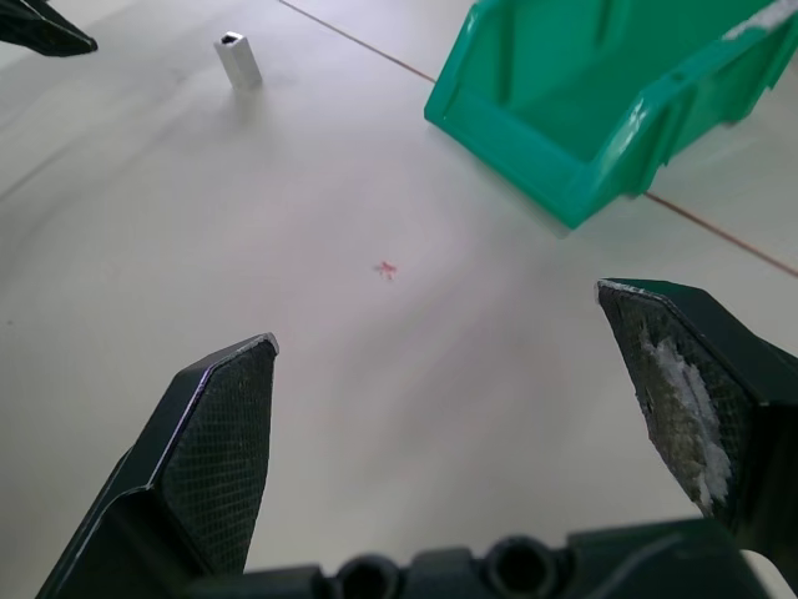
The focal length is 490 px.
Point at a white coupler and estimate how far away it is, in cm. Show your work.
Pixel: (236, 59)
Opposite edges: (225, 68), (253, 55)
Span in the image = sqrt((253 - 225)^2 + (68 - 55)^2) = 31 px
Real span ≈ 2.3 cm
Depth = focal length * real span / span in the image = 490 * 2.3 / 31 = 36.4 cm
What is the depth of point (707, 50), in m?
0.214
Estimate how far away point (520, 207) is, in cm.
26.2
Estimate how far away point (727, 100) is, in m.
0.248
